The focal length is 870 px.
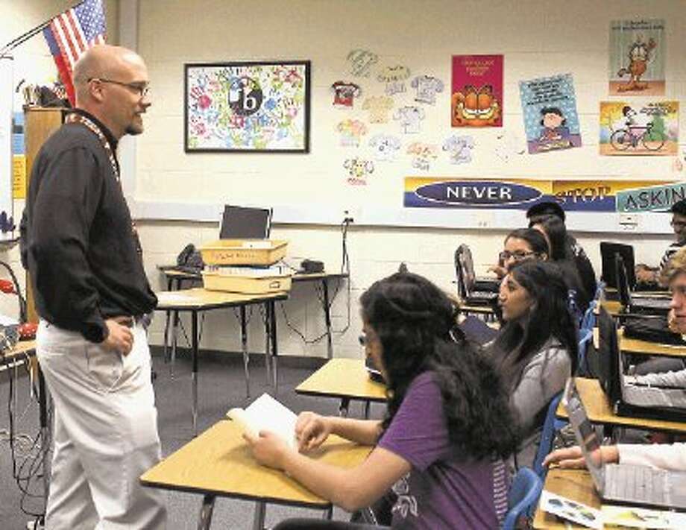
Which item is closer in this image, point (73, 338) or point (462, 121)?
point (73, 338)

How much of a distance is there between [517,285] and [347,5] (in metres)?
4.16

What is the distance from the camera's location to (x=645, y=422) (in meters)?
2.65

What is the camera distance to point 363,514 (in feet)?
7.97

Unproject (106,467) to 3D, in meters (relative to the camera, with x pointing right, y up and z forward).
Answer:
(-0.65, -0.56, 2.40)

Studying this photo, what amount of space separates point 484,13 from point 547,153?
1.10 meters

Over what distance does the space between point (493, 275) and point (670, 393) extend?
3253 mm

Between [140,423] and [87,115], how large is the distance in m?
0.88

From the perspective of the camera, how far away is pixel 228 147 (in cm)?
679

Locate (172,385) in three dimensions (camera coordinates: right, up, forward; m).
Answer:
(-1.16, -0.82, 5.95)

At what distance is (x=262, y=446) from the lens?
202 centimetres

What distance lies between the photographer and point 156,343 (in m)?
7.08

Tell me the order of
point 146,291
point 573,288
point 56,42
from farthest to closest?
point 56,42 > point 573,288 > point 146,291

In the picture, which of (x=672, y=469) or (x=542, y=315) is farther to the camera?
(x=542, y=315)

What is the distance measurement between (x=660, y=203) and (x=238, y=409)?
15.0 feet

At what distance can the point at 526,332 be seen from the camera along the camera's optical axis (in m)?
2.79

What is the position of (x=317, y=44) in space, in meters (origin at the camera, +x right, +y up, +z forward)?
(-0.19, 1.66, 6.55)

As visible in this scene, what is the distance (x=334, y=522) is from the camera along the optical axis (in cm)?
195

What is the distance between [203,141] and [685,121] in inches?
140

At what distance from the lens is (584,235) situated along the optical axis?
6.20 meters

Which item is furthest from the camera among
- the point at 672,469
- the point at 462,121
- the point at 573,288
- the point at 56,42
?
the point at 462,121

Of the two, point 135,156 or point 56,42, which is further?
point 135,156

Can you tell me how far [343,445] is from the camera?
2225mm
